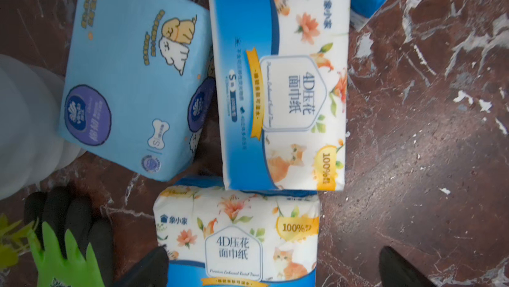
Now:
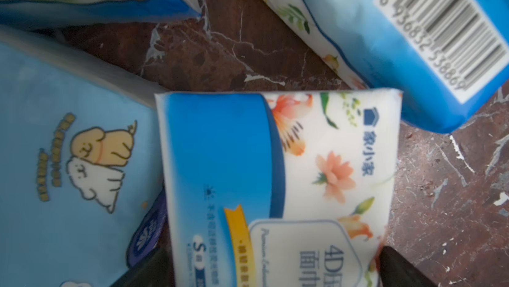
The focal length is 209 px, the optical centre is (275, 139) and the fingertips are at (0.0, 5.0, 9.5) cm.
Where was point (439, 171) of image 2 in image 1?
[407, 74]
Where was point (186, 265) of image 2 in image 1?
[225, 90]
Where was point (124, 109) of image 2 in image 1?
[190, 7]
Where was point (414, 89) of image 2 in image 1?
out of view
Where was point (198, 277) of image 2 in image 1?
[231, 97]
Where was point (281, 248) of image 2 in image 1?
[278, 74]
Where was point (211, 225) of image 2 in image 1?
[238, 61]
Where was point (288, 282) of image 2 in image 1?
[283, 96]
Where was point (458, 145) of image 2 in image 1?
[421, 53]
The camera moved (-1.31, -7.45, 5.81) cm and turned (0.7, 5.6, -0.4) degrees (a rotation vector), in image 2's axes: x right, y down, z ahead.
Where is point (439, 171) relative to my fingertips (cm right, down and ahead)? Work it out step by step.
Match in image 1: (407, 74)
Lens distortion: small, but non-square pixels can throw off triangulation
Estimated depth ≈ 14.9 cm
Right of the camera ≈ 11.7 cm
Down from the camera ≈ 2.1 cm
Offset = (right, down, depth) − fingertips = (11.7, 2.1, 14.9) − (0.0, 5.0, 9.5) = (11.7, -2.9, 5.4) cm
Would the fingertips close on that exact spot? no
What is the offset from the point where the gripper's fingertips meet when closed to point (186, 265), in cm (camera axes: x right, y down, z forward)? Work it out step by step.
Match in image 1: (225, 90)
Lens distortion: small
Without the rotation = (225, 90) rotated by (-0.7, -5.6, 0.4) degrees = (203, 91)
Shift in y = 91 − 265 = -174 px
Pixels from centre = 91 − 139 = -48 px
Depth = (focal length × move down − pixels from centre × move ahead) ÷ shift = (209 × (-7.45) − (-48) × 5.81) ÷ (-174) = (-1557.05 − (-278.88)) ÷ (-174) = -1278.17 ÷ (-174) = 7.3 cm
Right of the camera ≈ -3.2 cm
Down from the camera ≈ 4.1 cm
Offset = (right, down, depth) − fingertips = (-3.2, 4.1, 7.3) − (0.0, 5.0, 9.5) = (-3.2, -0.9, -2.2) cm
Would the fingertips close on that exact spot? maybe
